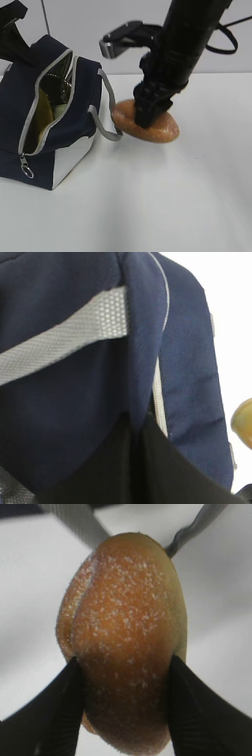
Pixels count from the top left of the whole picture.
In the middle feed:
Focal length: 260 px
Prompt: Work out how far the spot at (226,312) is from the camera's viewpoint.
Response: 47.6cm.

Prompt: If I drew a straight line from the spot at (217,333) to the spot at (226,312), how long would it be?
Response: 4.6cm.

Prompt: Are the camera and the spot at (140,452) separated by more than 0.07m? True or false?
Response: True.

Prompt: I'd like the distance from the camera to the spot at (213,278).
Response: 46.0cm.

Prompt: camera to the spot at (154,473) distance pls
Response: 7.2cm.

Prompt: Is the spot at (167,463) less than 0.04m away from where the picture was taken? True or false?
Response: False.

